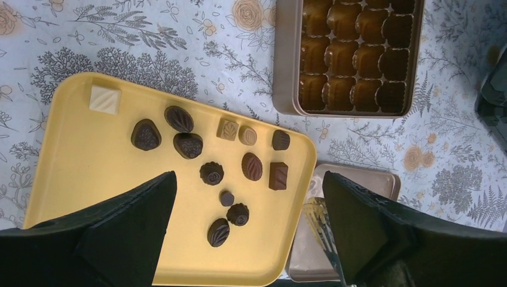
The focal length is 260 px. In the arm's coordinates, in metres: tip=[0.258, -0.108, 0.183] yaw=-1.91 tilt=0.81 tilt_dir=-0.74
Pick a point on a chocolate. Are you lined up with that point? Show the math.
Chocolate: pixel (144, 139)
Where the gripper would land, going straight down: (200, 144)
Error right in the image ≈ -0.058 m
Error up in the image ≈ 0.009 m
Image right, in the arm's axes = (cos(yaw), sin(yaw)) = (cos(-1.91), sin(-1.91)) = (-0.333, -0.943)
Image up, in the arm's axes = (-sin(yaw), cos(yaw)) = (0.943, -0.333)
Move = error right · image right + error up · image up = -0.058 · (-0.333, -0.943) + 0.009 · (0.943, -0.333) = (0.028, 0.052) m
New position = tip + move = (0.258, -0.108) + (0.028, 0.052) = (0.286, -0.056) m
Length of the move = √(0.028² + 0.052²) = 0.059 m
Lined up (within 0.02 m)? 0.059 ≥ 0.02, so no
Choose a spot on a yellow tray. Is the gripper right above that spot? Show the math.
Yellow tray: pixel (92, 165)
Where the gripper would land, going straight down: (200, 144)
Error right in the image ≈ -0.112 m
Error up in the image ≈ -0.018 m
Image right, in the arm's axes = (cos(yaw), sin(yaw)) = (cos(-1.91), sin(-1.91)) = (-0.333, -0.943)
Image up, in the arm's axes = (-sin(yaw), cos(yaw)) = (0.943, -0.333)
Move = error right · image right + error up · image up = -0.112 · (-0.333, -0.943) + (-0.018) · (0.943, -0.333) = (0.020, 0.112) m
New position = tip + move = (0.258, -0.108) + (0.020, 0.112) = (0.278, 0.004) m
Length of the move = √(0.020² + 0.112²) = 0.114 m
Lined up (within 0.02 m)? 0.114 ≥ 0.02, so no
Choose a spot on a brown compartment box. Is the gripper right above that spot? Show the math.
Brown compartment box: pixel (347, 40)
Where the gripper would land, going straight down: (200, 144)
Error right in the image ≈ 0.175 m
Error up in the image ≈ 0.124 m
Image right, in the arm's axes = (cos(yaw), sin(yaw)) = (cos(-1.91), sin(-1.91)) = (-0.333, -0.943)
Image up, in the arm's axes = (-sin(yaw), cos(yaw)) = (0.943, -0.333)
Move = error right · image right + error up · image up = 0.175 · (-0.333, -0.943) + 0.124 · (0.943, -0.333) = (0.059, -0.206) m
New position = tip + move = (0.258, -0.108) + (0.059, -0.206) = (0.317, -0.314) m
Length of the move = √(0.059² + (-0.206)²) = 0.214 m
Lined up (within 0.02 m)? 0.214 ≥ 0.02, so no
